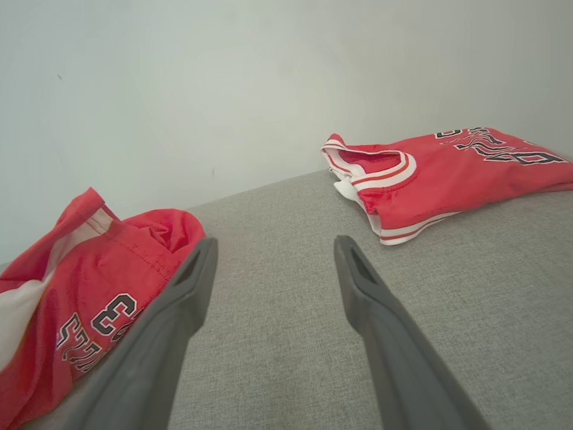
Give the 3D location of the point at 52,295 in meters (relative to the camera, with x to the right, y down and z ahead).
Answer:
(-0.162, 0.055, 0.194)

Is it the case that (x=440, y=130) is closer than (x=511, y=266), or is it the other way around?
(x=511, y=266)

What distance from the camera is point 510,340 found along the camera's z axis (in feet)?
0.54

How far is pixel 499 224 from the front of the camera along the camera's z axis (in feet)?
0.80

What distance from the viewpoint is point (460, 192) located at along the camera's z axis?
0.819 ft

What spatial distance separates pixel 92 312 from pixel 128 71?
0.48 metres

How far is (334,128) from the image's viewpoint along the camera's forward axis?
1.946 feet

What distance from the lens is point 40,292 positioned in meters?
0.19

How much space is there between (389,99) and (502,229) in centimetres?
41.1

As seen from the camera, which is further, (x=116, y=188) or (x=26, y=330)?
(x=116, y=188)

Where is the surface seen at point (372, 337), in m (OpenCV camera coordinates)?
(0.022, 0.031, 0.072)

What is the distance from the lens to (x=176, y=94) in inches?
21.67

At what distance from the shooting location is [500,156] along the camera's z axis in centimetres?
29.5

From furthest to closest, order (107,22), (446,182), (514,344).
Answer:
(107,22) > (446,182) > (514,344)

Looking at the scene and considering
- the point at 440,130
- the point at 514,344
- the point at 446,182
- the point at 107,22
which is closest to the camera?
the point at 514,344

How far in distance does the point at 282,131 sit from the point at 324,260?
39.4cm

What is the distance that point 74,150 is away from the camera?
57.7 cm

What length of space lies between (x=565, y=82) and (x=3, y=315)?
2.935 ft

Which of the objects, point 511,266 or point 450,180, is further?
point 450,180

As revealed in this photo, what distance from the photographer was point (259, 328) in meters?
0.21

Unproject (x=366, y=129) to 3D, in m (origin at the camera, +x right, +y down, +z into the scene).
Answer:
(0.159, -0.170, 0.600)

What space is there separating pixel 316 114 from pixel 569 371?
1.728ft

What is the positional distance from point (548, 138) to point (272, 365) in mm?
772
